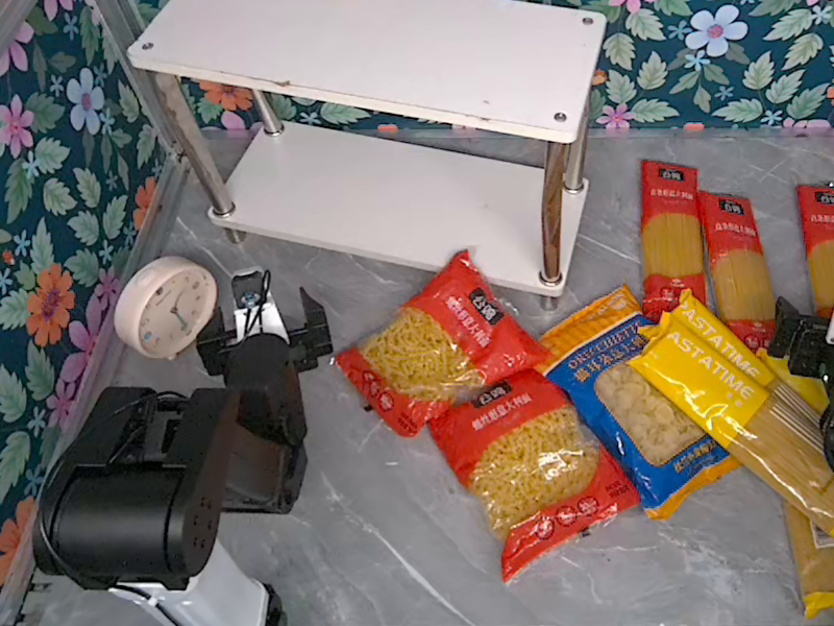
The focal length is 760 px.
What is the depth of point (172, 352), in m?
0.967
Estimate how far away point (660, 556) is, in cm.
83.5
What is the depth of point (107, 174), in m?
1.101
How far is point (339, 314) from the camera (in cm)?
102.9
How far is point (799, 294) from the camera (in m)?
1.044
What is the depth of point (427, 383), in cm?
91.9
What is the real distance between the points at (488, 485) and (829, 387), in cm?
38.1
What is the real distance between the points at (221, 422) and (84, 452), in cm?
8.5
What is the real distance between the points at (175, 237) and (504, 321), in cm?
51.8
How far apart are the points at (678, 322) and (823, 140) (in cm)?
49.7
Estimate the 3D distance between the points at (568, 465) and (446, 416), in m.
0.154
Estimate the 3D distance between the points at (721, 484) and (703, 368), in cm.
13.1
